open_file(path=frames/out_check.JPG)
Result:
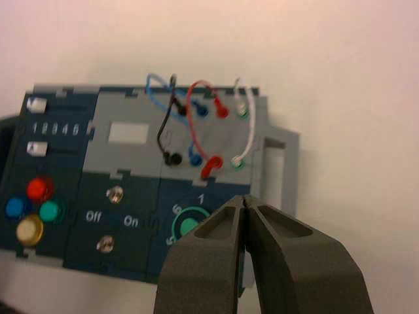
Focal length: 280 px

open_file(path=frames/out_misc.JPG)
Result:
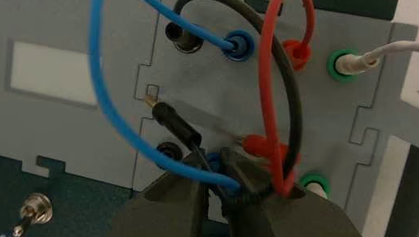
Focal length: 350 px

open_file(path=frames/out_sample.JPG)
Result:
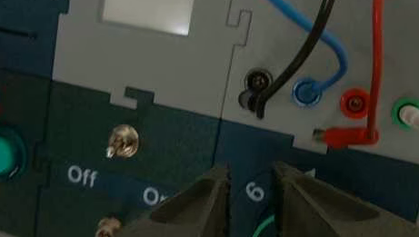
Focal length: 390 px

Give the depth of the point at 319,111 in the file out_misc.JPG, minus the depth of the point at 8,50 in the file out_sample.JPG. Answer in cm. -7.2 centimeters
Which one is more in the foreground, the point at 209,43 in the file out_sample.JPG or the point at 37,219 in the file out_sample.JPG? the point at 209,43 in the file out_sample.JPG
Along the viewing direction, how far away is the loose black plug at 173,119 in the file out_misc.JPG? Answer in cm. 15.0 centimeters
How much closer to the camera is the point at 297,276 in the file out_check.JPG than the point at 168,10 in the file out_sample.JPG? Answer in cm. 12.5 centimeters
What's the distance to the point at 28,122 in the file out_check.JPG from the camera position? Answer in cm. 36.9 centimeters
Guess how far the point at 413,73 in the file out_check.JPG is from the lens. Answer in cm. 34.8 centimeters
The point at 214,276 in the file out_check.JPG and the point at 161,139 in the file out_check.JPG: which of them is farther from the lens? the point at 161,139 in the file out_check.JPG
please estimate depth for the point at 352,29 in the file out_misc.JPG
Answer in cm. 14.4 centimeters
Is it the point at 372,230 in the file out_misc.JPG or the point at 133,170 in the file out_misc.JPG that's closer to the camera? the point at 133,170 in the file out_misc.JPG
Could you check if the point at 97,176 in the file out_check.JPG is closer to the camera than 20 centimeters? no
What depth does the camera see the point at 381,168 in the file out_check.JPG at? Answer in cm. 33.2 centimeters
